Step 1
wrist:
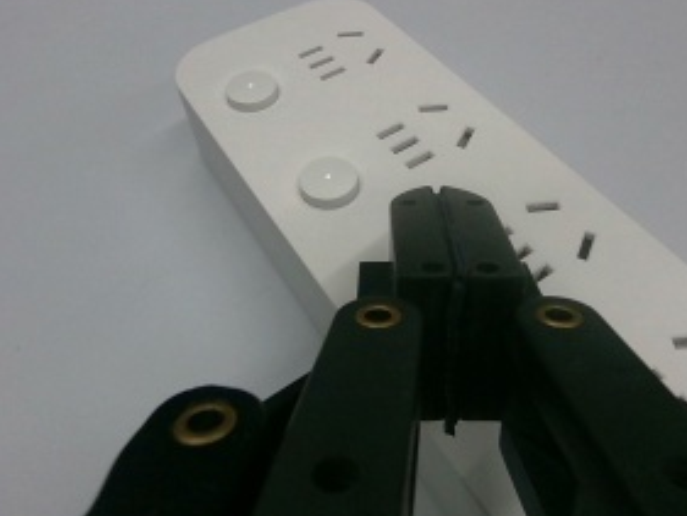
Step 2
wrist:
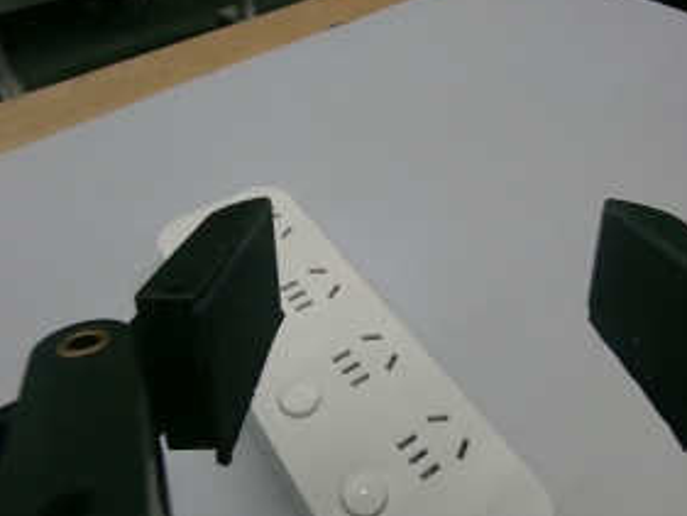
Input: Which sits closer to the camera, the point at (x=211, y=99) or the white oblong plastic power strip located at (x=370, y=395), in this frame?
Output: white oblong plastic power strip located at (x=370, y=395)
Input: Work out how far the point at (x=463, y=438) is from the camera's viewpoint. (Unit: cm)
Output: 18.1
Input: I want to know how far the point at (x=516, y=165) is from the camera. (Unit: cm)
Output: 33.5
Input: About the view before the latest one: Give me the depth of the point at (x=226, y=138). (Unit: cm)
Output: 14.4
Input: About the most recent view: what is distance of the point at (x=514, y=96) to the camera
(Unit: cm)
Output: 39.1
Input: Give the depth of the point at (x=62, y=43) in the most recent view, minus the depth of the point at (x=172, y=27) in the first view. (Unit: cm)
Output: 165.3
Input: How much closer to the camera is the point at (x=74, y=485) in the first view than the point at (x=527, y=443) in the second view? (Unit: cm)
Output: 8.2
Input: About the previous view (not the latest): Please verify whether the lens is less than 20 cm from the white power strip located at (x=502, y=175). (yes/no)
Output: yes
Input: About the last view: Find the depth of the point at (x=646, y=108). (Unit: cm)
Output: 37.5
